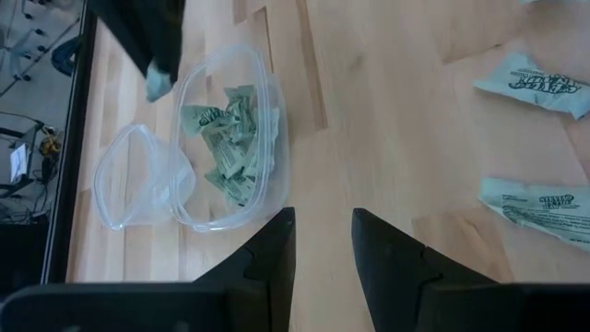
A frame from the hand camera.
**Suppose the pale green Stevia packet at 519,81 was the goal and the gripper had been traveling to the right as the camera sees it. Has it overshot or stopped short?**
Stopped short.

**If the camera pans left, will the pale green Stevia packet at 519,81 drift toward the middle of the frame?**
No.

